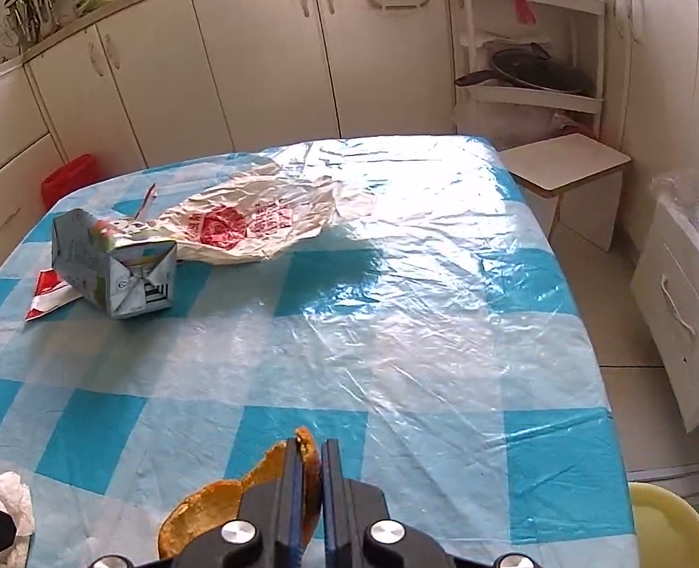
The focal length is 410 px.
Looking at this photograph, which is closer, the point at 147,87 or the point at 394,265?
the point at 394,265

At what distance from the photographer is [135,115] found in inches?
49.21

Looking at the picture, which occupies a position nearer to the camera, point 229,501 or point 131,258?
point 229,501

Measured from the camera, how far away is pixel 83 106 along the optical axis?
1.205 m

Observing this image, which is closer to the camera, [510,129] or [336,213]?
[336,213]

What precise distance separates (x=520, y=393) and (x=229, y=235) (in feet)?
0.706

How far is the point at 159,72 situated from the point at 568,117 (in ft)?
4.051

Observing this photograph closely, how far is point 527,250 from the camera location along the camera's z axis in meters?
0.234

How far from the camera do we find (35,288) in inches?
11.08

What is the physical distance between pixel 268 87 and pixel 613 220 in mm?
1047

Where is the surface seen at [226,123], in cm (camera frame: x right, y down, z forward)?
(-39.7, -55.8, 127.8)

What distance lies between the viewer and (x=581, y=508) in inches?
4.54

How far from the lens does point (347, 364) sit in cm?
18.5

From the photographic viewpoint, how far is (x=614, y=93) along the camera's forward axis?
0.789 meters

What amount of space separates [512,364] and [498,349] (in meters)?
0.011

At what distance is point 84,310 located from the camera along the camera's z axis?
24.7 centimetres

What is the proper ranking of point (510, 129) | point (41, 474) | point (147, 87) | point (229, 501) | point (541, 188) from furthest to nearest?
point (147, 87) > point (510, 129) > point (541, 188) > point (41, 474) > point (229, 501)

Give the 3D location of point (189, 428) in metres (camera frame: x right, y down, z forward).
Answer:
(-0.071, 0.063, 0.165)

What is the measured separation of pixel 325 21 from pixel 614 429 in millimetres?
1235

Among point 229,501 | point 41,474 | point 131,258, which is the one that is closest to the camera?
point 229,501

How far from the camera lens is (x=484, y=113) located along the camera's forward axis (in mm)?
977

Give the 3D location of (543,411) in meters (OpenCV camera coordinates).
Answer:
(0.081, 0.049, 0.151)

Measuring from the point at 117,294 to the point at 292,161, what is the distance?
21.7cm
